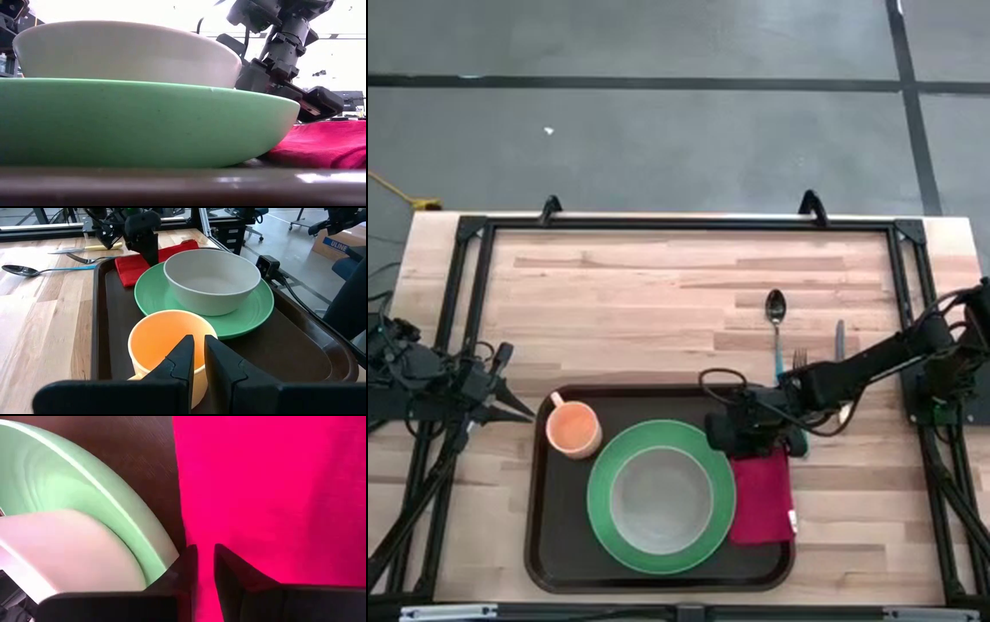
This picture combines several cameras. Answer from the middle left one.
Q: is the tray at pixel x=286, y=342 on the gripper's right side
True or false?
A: True
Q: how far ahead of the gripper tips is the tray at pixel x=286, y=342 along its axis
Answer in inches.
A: Estimated 6.7 in.
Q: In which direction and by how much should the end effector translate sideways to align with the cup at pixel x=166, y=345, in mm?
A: Just about 33 mm to the left.
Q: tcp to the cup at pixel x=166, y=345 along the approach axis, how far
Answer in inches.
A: Approx. 4.2 in.
